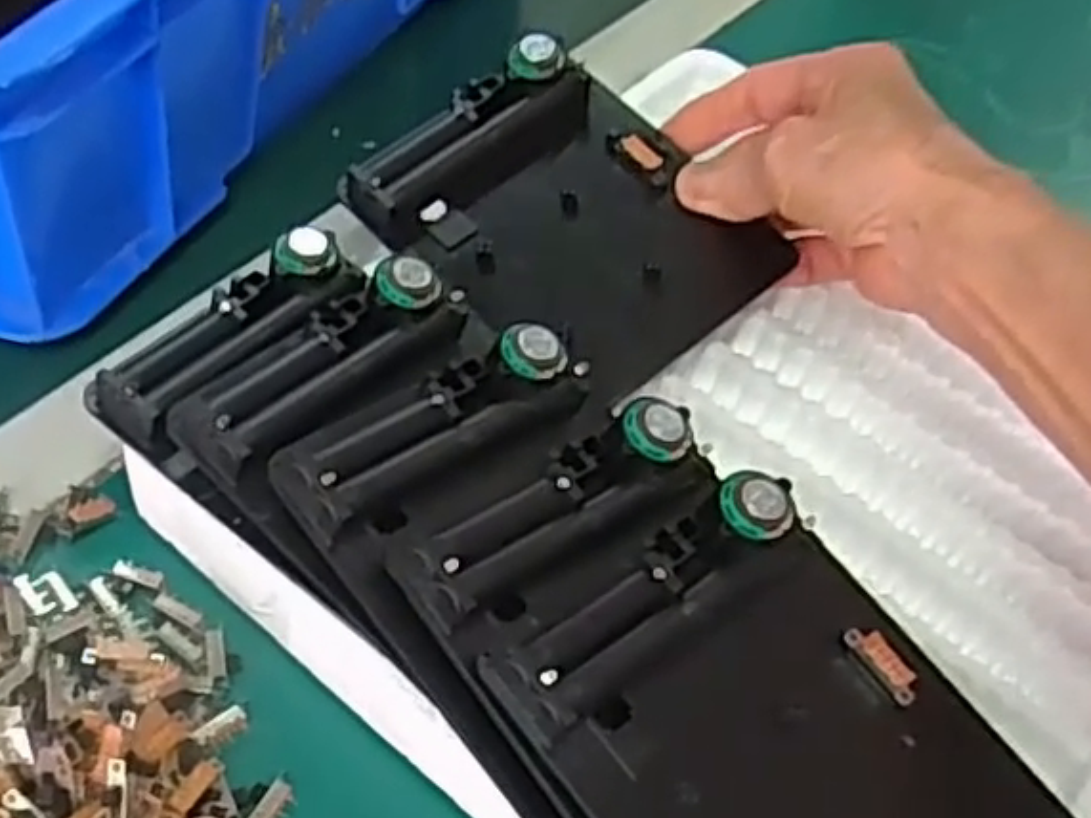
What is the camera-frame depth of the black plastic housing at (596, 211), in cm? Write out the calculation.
Edges: (435, 116), (703, 341)
Actual span parallel to the image plane ≈ 12.5 cm
Span in the image = √((703 - 435)² + (341 - 116)²) = 350 px
Focal length ≈ 1140 px
Distance = focal length × actual span / span in the image = 1140 × 12.5 / 350 = 40.7 cm
